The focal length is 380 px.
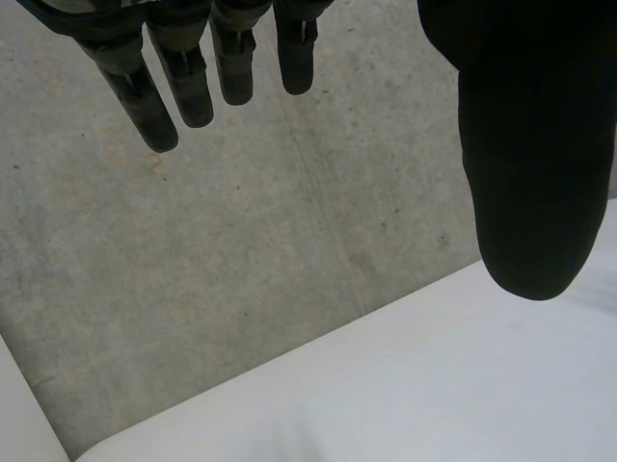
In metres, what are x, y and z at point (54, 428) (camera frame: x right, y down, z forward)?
(-0.427, 0.327, 0.628)

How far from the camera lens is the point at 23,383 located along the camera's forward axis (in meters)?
0.60

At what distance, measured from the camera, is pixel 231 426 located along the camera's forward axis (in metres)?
0.54

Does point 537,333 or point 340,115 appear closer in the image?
point 537,333

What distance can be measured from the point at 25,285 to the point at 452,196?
0.79m

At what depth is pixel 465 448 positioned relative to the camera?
0.36 m

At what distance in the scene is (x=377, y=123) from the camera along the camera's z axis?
72.4cm

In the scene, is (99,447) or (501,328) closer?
(501,328)

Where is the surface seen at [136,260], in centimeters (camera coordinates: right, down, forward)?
(-29.4, 4.5, 64.0)

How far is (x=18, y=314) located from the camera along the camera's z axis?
60.6 cm

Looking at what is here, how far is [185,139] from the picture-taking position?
64.3cm

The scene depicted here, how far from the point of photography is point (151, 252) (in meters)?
0.65

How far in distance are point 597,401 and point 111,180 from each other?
701 millimetres

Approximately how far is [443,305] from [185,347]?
0.46m

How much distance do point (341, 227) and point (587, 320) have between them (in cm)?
40.1

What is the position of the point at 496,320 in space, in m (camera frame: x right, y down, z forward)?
(0.275, 0.126, 0.553)

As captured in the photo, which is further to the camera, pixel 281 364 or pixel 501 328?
pixel 281 364

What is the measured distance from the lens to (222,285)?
2.221 ft

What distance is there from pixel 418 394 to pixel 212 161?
0.48m

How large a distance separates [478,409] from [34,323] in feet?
2.18

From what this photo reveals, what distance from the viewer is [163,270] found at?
2.137 ft
